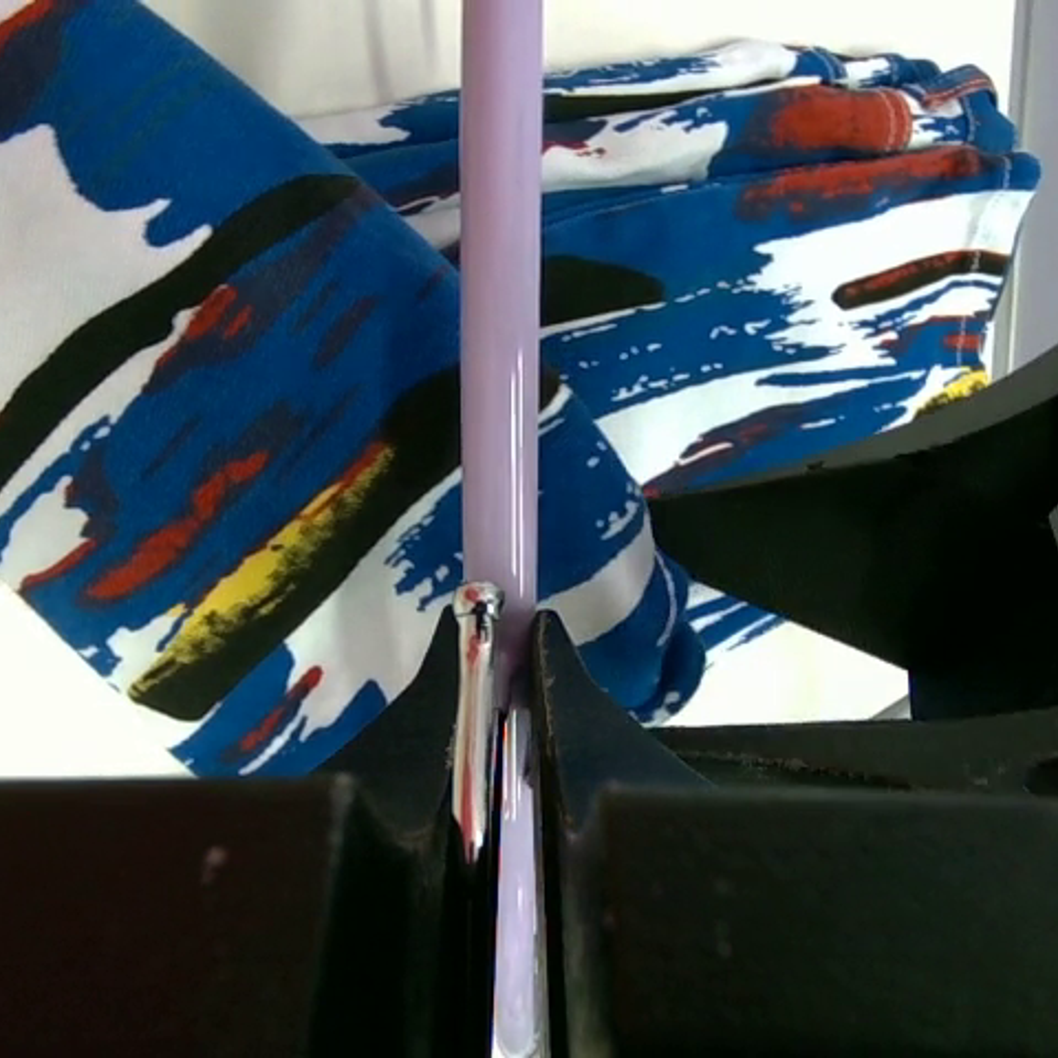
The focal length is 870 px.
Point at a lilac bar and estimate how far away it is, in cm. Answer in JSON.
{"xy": [503, 31], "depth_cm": 12.4}
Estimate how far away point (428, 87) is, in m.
0.25
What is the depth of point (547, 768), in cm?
8.6
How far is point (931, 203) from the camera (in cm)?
33.6
